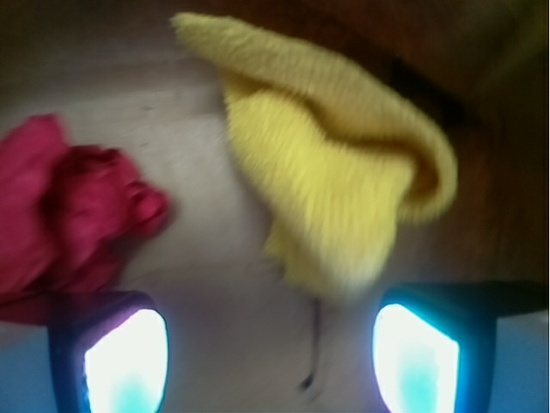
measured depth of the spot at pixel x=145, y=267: 11.5 cm.
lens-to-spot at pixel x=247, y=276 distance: 12.3 cm.
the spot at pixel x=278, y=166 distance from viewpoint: 8.7 cm.
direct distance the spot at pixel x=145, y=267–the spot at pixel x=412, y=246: 12.0 cm.
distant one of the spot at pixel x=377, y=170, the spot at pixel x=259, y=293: The spot at pixel x=259, y=293.
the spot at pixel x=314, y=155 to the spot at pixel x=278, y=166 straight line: 1.1 cm.
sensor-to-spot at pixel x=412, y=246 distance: 13.1 cm.
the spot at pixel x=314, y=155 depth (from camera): 8.6 cm.
